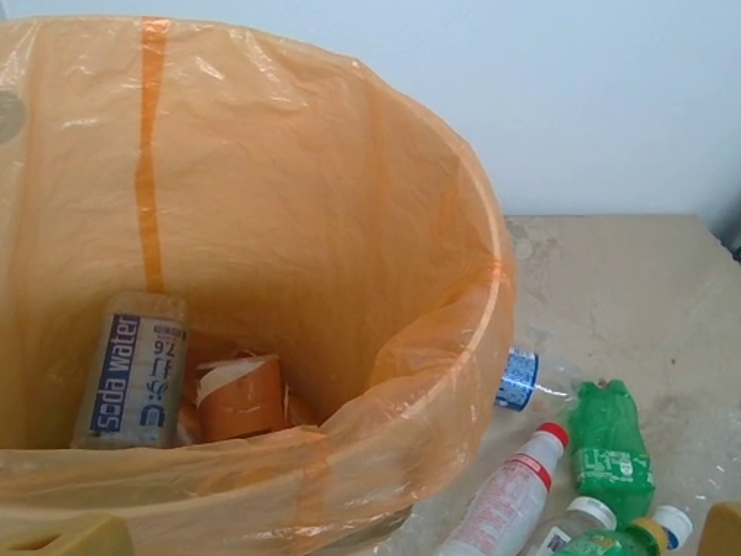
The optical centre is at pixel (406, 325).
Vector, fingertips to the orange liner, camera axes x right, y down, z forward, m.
[-0.105, -0.131, 0.255]
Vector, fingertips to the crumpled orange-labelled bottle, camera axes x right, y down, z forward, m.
[-0.106, 0.012, 0.278]
